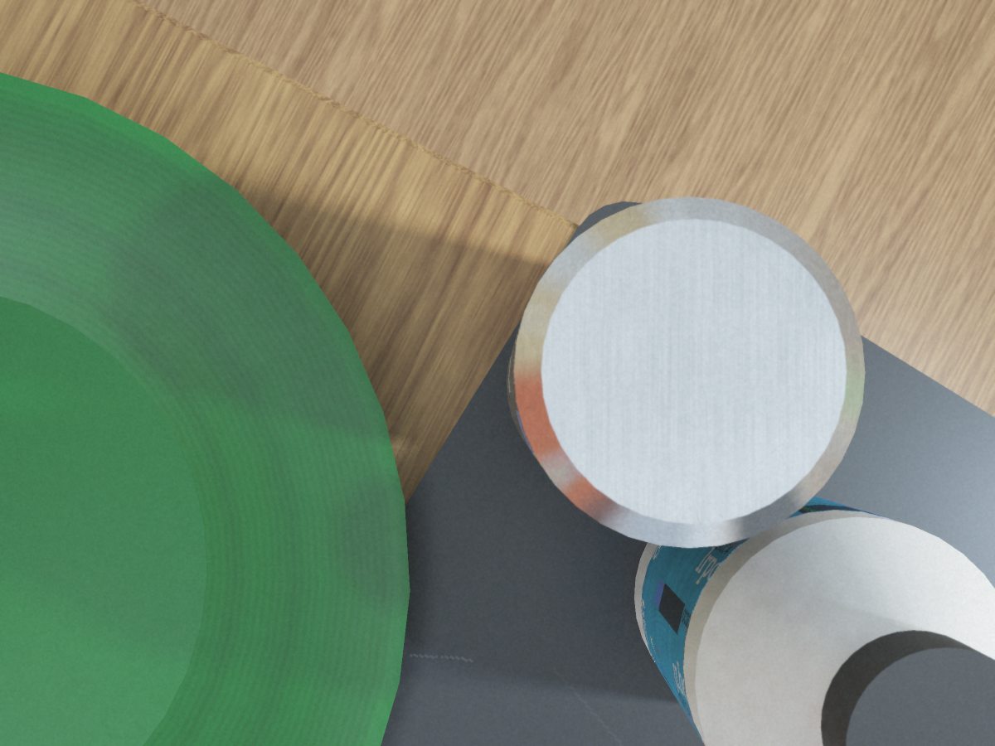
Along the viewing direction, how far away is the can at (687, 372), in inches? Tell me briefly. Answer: It's about 6.7in away.
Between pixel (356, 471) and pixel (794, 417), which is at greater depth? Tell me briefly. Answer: That would be pixel (356, 471).
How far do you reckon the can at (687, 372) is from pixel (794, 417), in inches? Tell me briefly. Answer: About 0.7in.
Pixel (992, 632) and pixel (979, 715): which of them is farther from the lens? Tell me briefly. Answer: Pixel (992, 632) is farther.
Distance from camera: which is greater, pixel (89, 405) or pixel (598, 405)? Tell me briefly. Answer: Pixel (89, 405), I'd say.
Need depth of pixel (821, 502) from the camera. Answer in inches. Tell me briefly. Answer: Somewhere near 9.5in.
